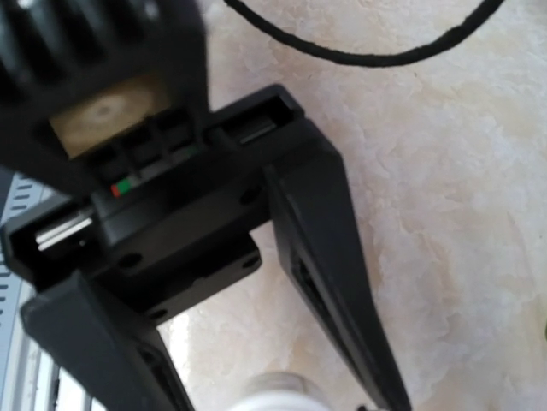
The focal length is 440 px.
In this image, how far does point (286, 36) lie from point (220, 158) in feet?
1.164

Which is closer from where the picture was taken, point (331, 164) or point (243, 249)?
point (331, 164)

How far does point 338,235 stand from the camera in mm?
115

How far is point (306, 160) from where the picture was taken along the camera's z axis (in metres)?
0.118

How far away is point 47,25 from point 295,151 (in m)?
0.084

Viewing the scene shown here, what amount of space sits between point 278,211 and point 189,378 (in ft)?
0.652

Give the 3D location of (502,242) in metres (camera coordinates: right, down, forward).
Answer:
(0.172, 0.027, 0.299)

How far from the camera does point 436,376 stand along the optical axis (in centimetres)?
26.1

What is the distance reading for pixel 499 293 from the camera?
281mm

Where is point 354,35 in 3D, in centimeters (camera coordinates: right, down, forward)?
(8.7, -17.3, 42.4)

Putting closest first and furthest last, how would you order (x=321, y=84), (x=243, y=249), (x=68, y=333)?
(x=68, y=333) < (x=243, y=249) < (x=321, y=84)

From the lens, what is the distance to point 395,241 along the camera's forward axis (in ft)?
1.019

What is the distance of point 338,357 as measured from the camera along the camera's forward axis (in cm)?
27.6

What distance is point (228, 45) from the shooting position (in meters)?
0.438

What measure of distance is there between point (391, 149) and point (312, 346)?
0.171 metres

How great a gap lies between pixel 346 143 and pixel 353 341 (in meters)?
0.266

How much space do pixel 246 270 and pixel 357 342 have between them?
0.208ft

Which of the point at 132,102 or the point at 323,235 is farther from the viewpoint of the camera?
the point at 323,235

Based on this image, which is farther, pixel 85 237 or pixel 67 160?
pixel 85 237

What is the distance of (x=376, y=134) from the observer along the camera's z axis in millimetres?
359

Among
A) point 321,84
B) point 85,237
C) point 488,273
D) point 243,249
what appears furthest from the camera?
point 321,84

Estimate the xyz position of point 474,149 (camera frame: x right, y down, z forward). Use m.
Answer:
(0.171, -0.047, 0.341)

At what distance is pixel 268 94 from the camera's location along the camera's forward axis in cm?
13.3
